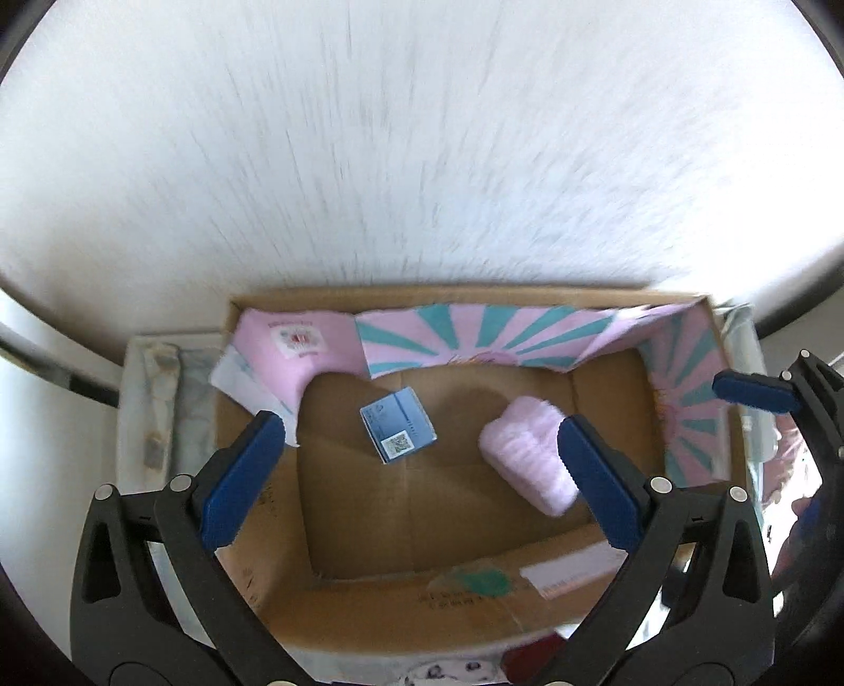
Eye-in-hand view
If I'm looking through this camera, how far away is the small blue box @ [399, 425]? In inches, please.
8.4
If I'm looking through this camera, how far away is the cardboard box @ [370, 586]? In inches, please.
7.1
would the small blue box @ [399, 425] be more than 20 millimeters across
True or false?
true
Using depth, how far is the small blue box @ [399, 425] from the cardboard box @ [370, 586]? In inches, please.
4.8
